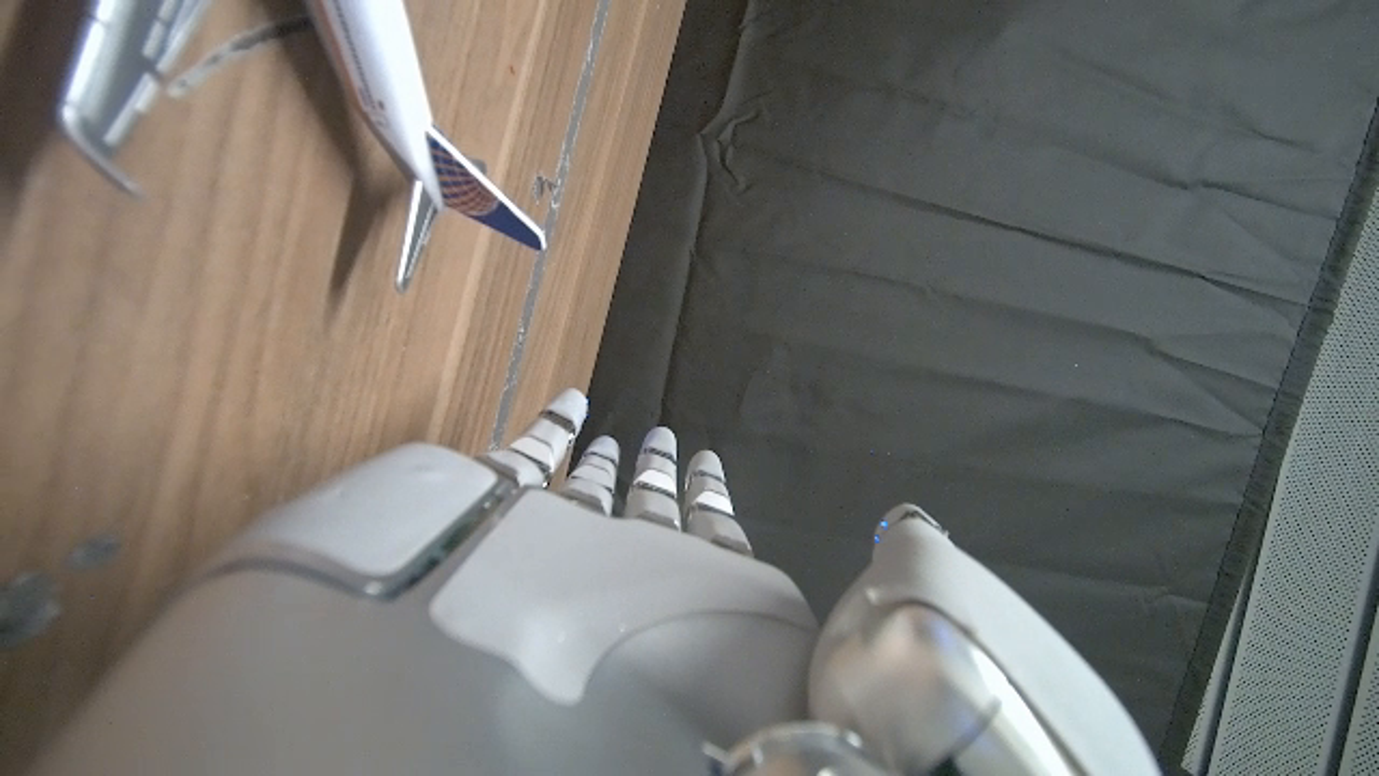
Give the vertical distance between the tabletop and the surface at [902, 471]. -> 38.6cm.
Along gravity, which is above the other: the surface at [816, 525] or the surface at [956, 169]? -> The surface at [956, 169].
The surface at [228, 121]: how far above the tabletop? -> 0.0cm.
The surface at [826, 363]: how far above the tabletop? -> 26.1cm.
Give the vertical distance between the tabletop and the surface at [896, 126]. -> 26.8cm.
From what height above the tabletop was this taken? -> 10.3cm.
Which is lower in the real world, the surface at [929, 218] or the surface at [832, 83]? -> The surface at [832, 83].
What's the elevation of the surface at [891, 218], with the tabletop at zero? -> 29.0cm.
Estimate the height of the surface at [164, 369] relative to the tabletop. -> 0.0cm.
